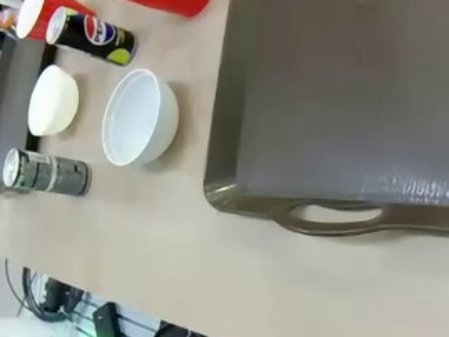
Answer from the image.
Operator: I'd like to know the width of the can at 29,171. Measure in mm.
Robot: roughly 47 mm
